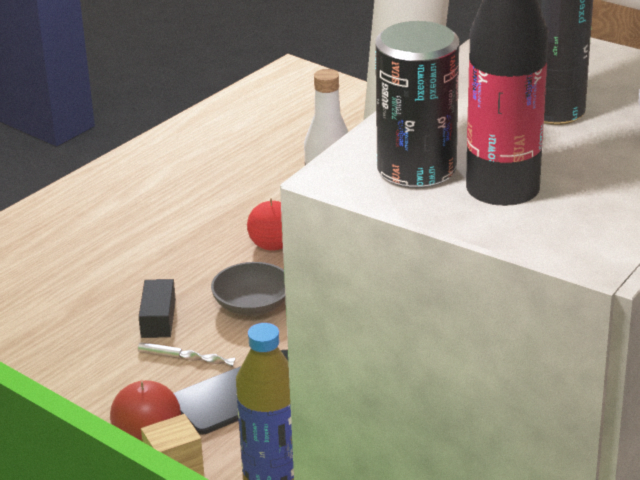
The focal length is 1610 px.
measured depth of the box @ (157, 308): 1.87 m
which nearer the can @ (417, 103) or the bowl @ (249, 288): the can
camera depth of point (555, 184): 1.31 m
depth reading for point (21, 58): 3.68 m
3D dist the can @ (417, 103) to point (21, 58): 2.55 m
3D distance between point (440, 166) and the box @ (157, 308): 0.65 m
d(the bowl @ (249, 288), point (221, 426)): 0.26 m
sensor-to-point (440, 166) distance: 1.30 m
